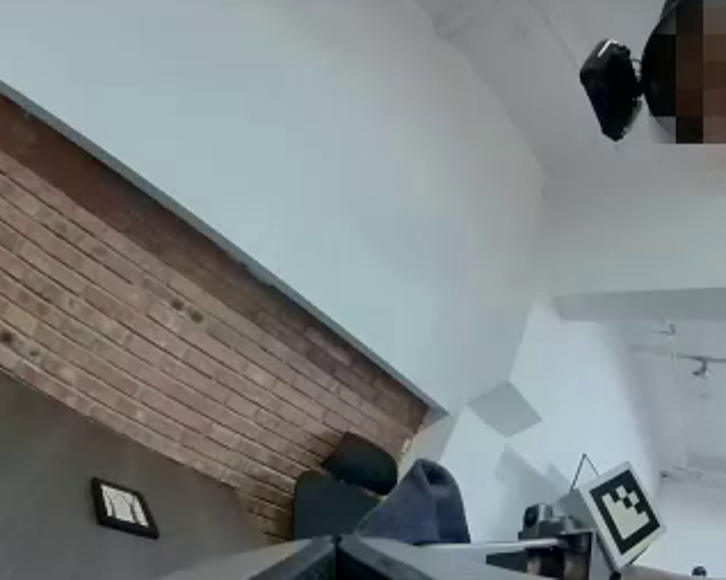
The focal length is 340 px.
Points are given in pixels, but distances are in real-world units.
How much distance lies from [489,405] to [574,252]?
89.8 cm

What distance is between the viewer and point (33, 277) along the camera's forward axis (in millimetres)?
758

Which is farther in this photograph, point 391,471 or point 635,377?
point 635,377

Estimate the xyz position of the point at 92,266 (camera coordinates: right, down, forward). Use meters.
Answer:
(-0.789, -0.109, 0.863)

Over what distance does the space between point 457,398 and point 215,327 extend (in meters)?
1.04

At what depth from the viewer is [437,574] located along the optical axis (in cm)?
6.9

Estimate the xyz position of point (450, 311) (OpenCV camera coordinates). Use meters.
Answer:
(0.377, 0.086, 1.479)

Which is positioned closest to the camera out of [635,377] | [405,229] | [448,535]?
[448,535]

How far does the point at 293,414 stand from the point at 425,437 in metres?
0.64

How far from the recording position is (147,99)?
898 mm

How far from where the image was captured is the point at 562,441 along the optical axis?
2.01m

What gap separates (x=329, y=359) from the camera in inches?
50.46

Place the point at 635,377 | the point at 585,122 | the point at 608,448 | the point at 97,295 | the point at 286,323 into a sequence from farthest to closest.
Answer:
the point at 635,377 > the point at 608,448 > the point at 585,122 > the point at 286,323 > the point at 97,295

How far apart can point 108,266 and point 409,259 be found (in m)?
1.05

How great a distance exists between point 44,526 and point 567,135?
263.1cm

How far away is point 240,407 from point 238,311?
1.072 feet

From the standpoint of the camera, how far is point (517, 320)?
1490 millimetres

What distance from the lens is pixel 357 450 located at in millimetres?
1195

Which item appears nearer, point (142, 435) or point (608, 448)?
point (142, 435)

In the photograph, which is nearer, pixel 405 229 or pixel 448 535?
pixel 448 535

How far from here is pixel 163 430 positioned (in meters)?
0.90

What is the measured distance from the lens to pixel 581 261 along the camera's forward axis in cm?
159.9

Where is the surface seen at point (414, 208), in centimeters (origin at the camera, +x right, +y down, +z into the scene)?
(20.8, -33.1, 143.2)
